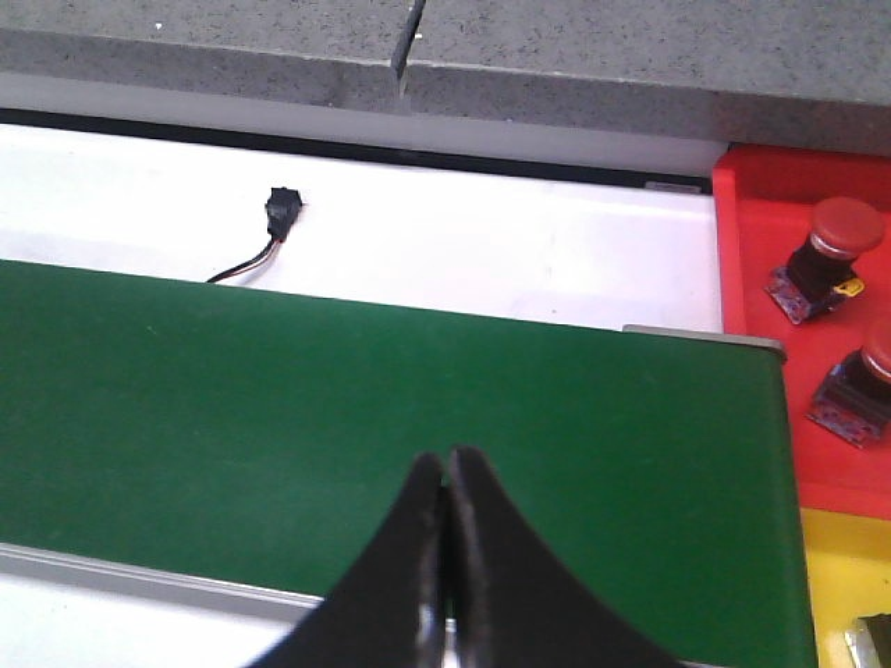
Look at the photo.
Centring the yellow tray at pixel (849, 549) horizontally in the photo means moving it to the left.
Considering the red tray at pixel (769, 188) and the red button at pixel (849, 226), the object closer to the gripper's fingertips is the red button.
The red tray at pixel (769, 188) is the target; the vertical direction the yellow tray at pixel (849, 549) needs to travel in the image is up.
